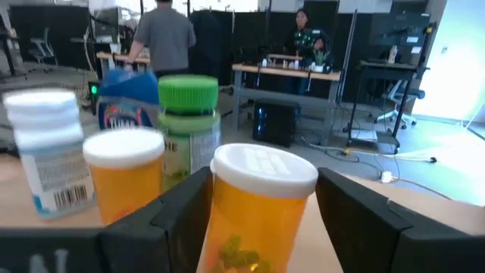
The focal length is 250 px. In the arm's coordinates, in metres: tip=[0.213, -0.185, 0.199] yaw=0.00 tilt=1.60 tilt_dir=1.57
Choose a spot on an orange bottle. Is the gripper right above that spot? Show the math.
Orange bottle: pixel (254, 208)
Where the gripper would land: (264, 177)
Offset right in the image ≈ -0.005 m
Offset up in the image ≈ -0.020 m
Image right, in the arm's axes = (cos(yaw), sin(yaw)) = (cos(0.00), sin(0.00)) = (1.000, 0.000)
Image up, in the arm's axes = (-sin(yaw), cos(yaw)) = (0.000, 1.000)
Move = offset right * image right + offset up * image up = -0.005 * (1.000, 0.000) + (-0.020) * (0.000, 1.000) = (-0.005, -0.020) m
Target = tip + move = (0.213, -0.185) + (-0.005, -0.020) = (0.208, -0.205) m
Length of the move = sqrt((-0.005)^2 + (-0.020)^2) = 0.021 m
Lined up (within 0.02 m)? 0.021 >= 0.02, so no
